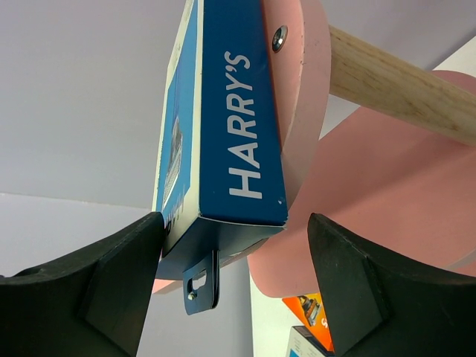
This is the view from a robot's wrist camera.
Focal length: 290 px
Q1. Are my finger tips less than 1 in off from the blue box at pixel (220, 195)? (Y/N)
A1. N.

